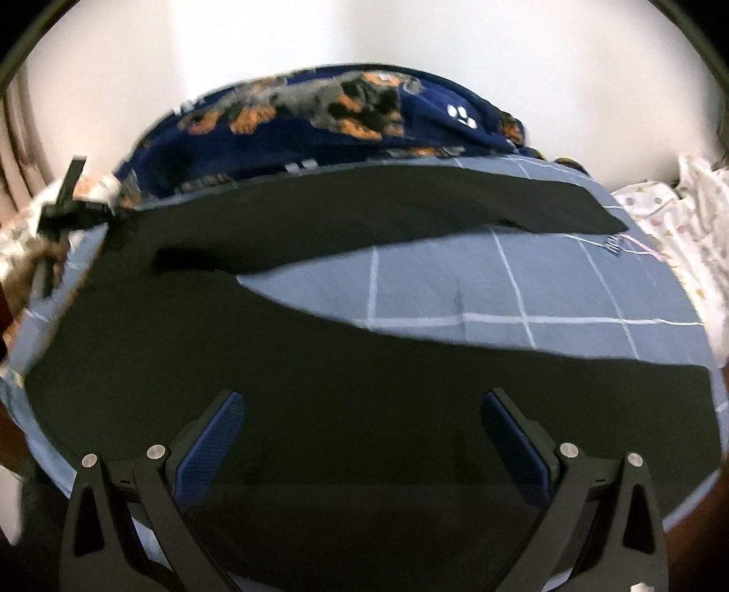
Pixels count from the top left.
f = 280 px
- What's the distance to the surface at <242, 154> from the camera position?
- 36 cm.
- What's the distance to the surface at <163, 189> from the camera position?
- 39 cm.
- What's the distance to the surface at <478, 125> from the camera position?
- 41 cm.
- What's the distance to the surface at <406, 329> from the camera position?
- 20 cm.
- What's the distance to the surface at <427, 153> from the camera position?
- 39 cm.
